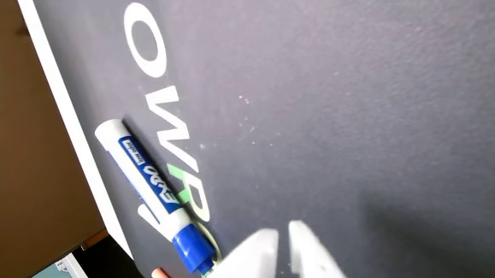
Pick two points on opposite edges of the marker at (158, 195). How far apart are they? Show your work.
True span ≈ 1.7 cm
Endpoints: (146, 204), (168, 188)
Apparent span = sqrt((168 - 146)^2 + (204 - 188)^2) = 27 px
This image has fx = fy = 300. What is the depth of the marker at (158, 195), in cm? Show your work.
Distance from the camera = focal length * true span / apparent span = 300 * 1.7 / 27 = 18.9 cm
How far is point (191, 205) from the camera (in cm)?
18.7
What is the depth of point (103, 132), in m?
0.207
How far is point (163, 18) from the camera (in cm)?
13.4
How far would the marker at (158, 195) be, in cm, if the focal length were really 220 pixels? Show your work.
Distance from the camera = focal length * true span / apparent span = 220 * 1.7 / 27 = 13.9 cm
